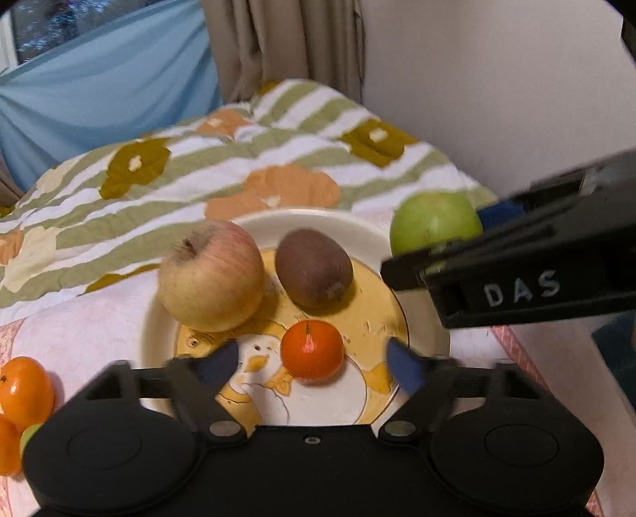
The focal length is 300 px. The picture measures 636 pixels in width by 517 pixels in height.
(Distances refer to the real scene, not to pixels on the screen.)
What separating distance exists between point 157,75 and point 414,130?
110.2 centimetres

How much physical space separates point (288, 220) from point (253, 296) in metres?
0.083

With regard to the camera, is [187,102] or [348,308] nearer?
[348,308]

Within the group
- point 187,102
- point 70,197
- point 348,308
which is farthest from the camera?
point 187,102

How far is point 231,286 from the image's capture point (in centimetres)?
16.2

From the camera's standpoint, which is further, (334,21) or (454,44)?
(334,21)

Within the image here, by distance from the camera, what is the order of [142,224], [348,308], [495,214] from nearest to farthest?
[495,214], [348,308], [142,224]

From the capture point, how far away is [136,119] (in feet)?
3.350

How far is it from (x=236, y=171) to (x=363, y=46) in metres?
0.899

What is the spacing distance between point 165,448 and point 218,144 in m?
0.770

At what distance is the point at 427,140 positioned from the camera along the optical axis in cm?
93.9

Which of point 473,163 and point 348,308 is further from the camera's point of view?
point 473,163

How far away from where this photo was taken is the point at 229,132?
0.838m

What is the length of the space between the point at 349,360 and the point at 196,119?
1.159m

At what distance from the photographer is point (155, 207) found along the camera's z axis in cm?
59.8

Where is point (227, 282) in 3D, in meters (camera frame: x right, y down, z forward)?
(-0.047, 0.004, 0.160)

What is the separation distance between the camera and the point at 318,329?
164 mm

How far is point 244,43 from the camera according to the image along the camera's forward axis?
77.8cm

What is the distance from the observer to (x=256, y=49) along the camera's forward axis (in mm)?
813

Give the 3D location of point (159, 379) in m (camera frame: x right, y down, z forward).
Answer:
(-0.053, 0.036, 0.089)

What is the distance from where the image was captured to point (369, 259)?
22.4 cm

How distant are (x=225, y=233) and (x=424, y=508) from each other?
0.542ft

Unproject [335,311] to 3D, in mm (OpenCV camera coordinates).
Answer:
(16, 24, 204)
